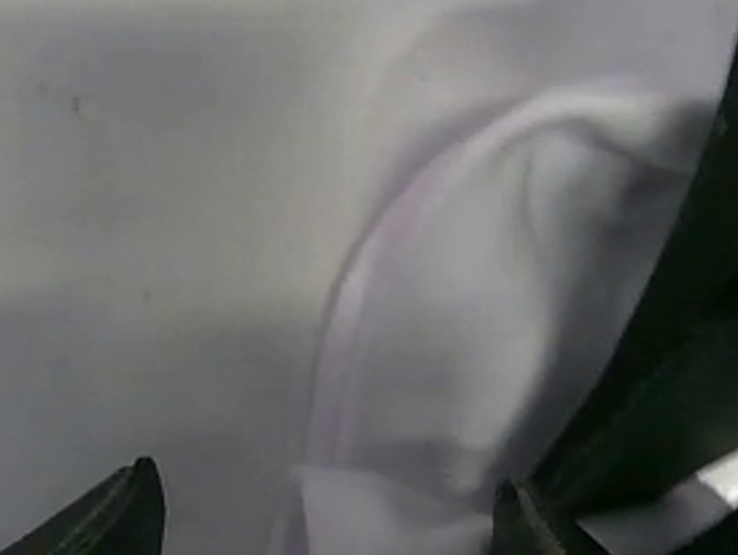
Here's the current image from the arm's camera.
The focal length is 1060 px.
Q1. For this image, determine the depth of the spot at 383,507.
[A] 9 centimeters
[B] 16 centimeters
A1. B

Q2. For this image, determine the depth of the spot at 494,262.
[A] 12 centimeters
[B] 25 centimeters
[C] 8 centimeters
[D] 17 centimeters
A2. D

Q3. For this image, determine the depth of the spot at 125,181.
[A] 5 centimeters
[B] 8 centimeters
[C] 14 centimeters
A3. C

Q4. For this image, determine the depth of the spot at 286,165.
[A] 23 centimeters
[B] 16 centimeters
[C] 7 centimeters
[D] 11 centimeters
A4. B

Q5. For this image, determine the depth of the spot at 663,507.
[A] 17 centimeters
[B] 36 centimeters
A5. A

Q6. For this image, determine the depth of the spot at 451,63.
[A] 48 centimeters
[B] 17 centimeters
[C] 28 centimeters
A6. B

